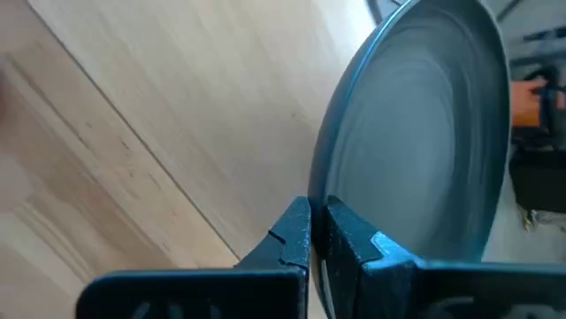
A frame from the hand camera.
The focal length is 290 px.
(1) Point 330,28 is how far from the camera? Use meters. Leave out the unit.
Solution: 0.209
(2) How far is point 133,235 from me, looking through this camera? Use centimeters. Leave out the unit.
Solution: 27.8
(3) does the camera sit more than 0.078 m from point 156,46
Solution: yes
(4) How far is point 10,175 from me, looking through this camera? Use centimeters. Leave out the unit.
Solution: 22.6
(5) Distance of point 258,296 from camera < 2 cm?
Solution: no
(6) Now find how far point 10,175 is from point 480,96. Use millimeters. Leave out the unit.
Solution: 344
